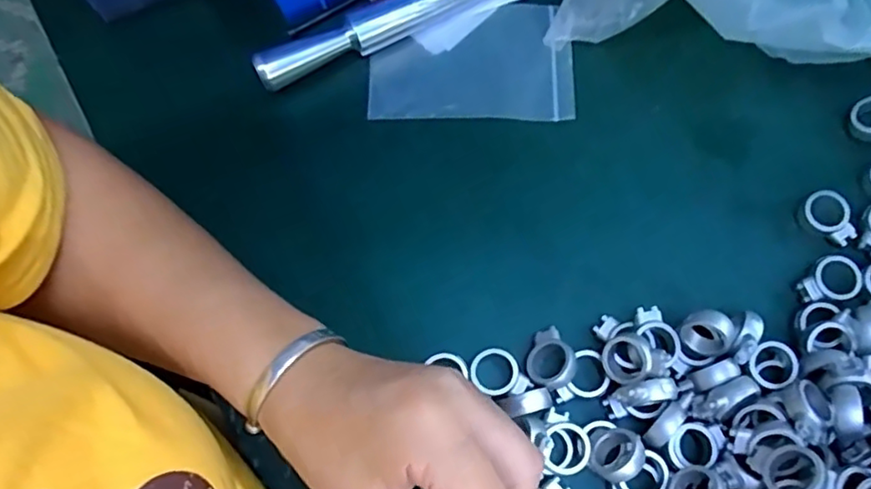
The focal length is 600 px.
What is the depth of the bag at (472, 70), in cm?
36.6
